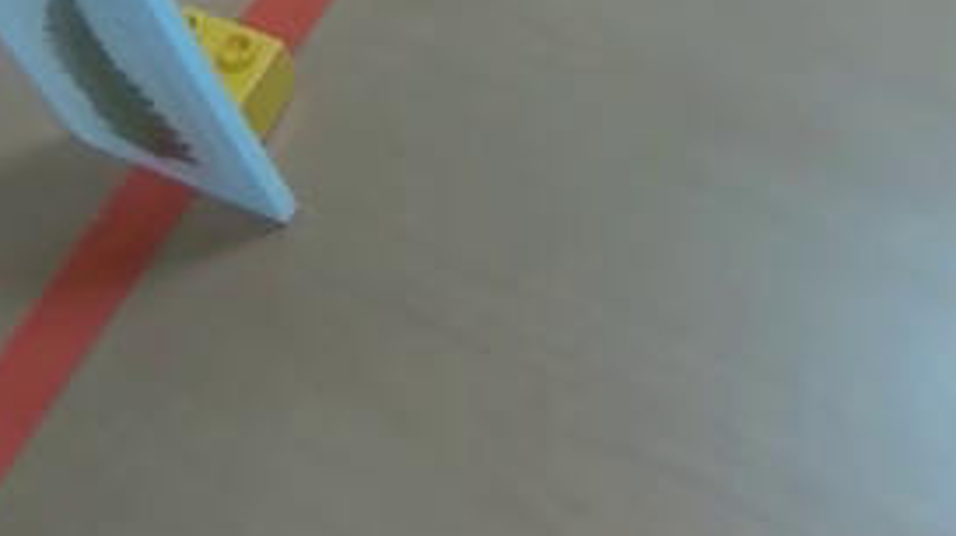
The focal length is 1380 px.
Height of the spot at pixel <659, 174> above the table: 0.0 centimeters.
